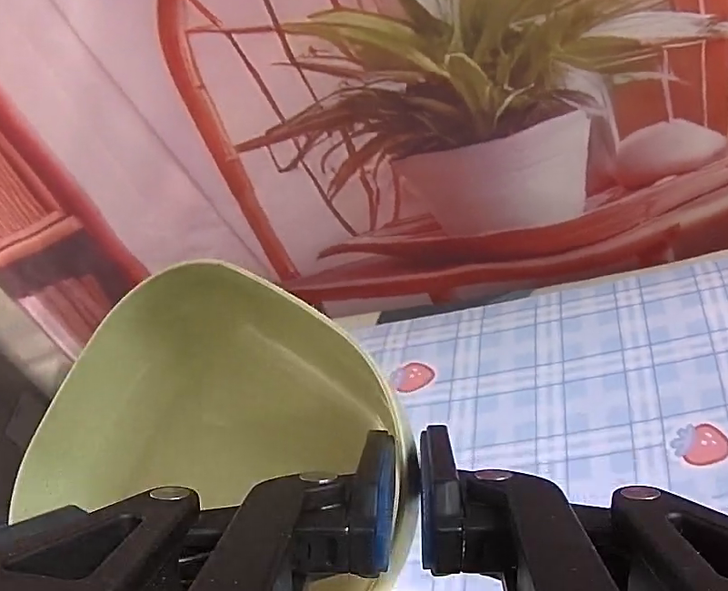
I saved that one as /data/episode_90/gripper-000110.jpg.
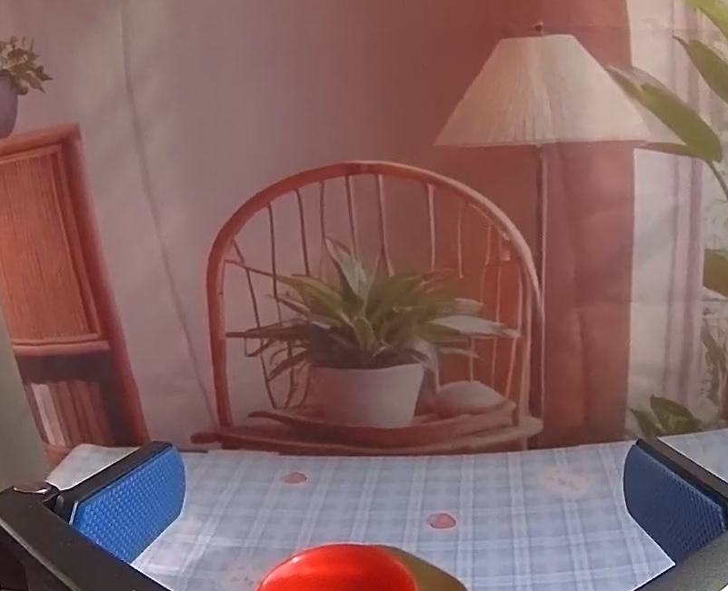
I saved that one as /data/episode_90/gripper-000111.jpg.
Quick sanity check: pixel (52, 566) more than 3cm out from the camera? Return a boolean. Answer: true
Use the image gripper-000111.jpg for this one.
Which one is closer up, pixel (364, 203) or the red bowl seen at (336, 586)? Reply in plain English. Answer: That would be the red bowl seen at (336, 586).
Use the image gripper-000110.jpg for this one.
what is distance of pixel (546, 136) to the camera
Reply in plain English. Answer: The camera is 45.0cm from pixel (546, 136).
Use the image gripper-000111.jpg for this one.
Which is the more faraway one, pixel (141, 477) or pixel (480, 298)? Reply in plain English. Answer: The more distant is pixel (480, 298).
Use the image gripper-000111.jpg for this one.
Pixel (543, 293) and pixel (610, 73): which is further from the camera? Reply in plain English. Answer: Pixel (543, 293) is deeper.
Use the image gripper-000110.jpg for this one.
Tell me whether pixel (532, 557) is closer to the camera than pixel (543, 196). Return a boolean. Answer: true
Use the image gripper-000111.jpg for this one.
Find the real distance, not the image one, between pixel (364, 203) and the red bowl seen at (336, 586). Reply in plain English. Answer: About 43.4cm, straight-line.
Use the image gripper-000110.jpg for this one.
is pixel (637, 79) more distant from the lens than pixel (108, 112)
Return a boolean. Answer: false
